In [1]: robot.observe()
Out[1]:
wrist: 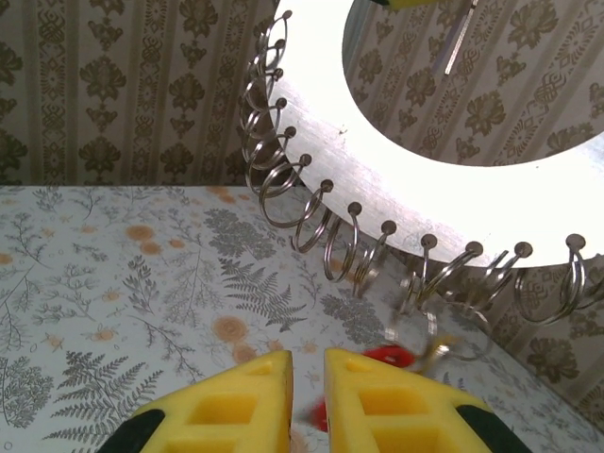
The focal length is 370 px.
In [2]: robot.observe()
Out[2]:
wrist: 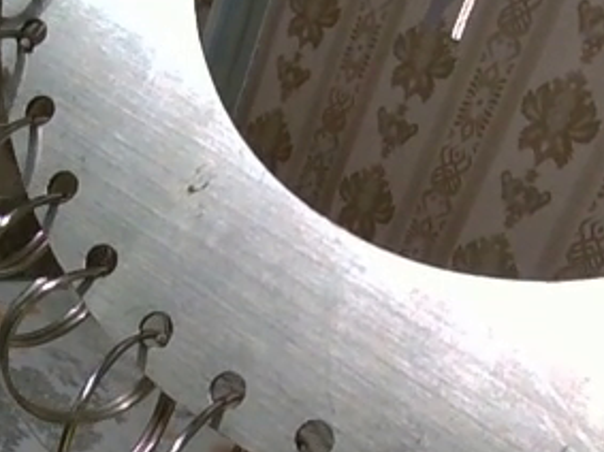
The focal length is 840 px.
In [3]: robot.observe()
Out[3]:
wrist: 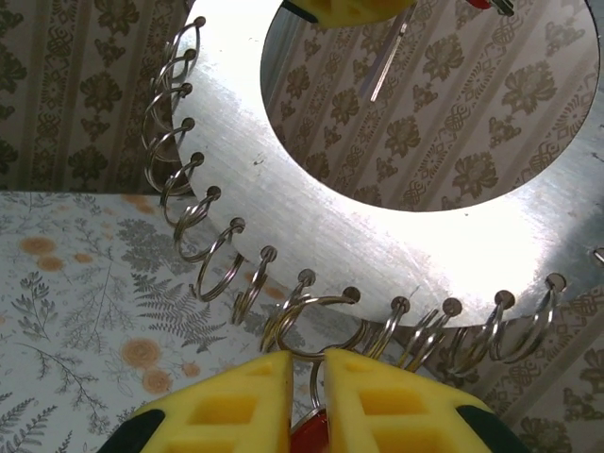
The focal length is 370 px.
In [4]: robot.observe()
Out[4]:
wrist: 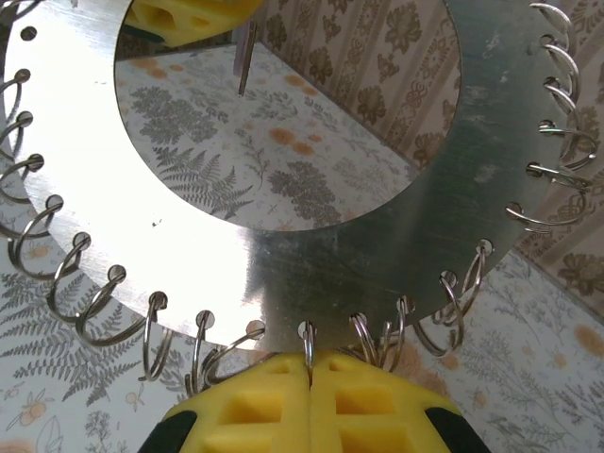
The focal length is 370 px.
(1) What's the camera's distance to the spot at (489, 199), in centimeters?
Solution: 8.7
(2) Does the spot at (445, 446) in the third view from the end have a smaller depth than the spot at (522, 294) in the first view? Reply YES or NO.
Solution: YES.
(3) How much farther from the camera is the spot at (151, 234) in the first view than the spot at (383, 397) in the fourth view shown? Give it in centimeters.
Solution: 47.4
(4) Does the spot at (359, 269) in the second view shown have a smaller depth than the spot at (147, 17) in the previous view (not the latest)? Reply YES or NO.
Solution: YES.
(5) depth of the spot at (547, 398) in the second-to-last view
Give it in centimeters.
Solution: 51.1
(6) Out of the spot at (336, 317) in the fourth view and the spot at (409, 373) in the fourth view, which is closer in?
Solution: spot at (336, 317) in the fourth view
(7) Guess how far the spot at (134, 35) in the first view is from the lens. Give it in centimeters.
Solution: 59.6
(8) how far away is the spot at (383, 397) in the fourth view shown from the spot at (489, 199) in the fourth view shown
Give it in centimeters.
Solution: 5.1
